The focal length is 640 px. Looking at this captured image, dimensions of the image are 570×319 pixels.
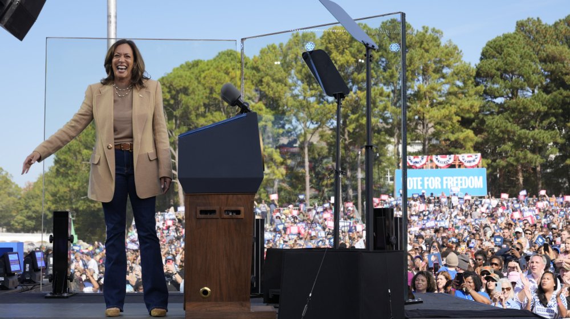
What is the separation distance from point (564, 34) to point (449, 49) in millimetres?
5517

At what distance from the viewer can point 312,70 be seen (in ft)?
12.4

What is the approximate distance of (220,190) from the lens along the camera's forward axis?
2.54 metres

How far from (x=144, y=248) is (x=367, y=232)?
1023 millimetres

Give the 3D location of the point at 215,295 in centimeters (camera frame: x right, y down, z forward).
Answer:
(-28, 54, 253)

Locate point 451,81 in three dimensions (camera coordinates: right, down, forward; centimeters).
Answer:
(707, -330, 2708)

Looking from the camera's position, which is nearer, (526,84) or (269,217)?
(269,217)

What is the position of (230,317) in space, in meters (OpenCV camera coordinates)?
(-0.21, 0.61, 2.47)

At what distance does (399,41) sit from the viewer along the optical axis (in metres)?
4.48

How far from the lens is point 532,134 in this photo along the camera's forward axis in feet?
86.2

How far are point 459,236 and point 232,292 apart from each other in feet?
37.9

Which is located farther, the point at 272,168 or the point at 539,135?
the point at 539,135

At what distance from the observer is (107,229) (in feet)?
9.01

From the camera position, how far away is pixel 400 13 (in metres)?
4.38

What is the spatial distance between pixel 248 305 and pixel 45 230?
115 inches

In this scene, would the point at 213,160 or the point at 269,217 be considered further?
the point at 269,217

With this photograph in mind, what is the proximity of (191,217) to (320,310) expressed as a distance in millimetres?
616

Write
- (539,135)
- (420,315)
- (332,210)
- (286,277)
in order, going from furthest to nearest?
(539,135) > (332,210) > (420,315) > (286,277)

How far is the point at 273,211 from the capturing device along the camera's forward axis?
493 centimetres

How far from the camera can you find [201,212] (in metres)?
2.55

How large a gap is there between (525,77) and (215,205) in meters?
27.1

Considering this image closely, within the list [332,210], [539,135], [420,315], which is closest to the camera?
[420,315]

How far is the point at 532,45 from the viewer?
28.3m
